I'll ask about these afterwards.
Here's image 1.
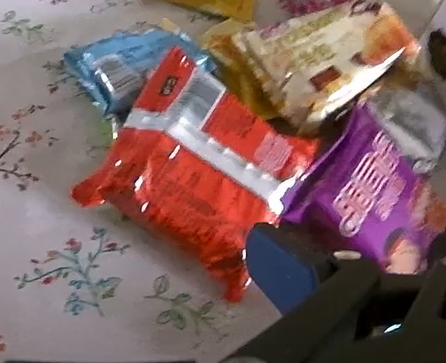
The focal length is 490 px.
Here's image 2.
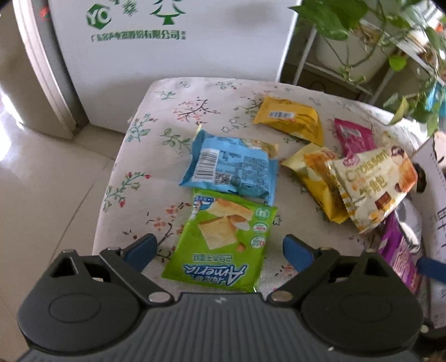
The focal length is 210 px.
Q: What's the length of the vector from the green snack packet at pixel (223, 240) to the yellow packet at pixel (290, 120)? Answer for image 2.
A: It comes to 15.2cm.
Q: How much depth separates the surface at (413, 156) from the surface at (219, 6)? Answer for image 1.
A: It's 5.5cm farther away.
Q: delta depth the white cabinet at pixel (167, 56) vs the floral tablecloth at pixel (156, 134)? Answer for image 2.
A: Roughly 8.7cm farther from the camera.
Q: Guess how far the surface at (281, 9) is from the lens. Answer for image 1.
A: About 37.0cm.
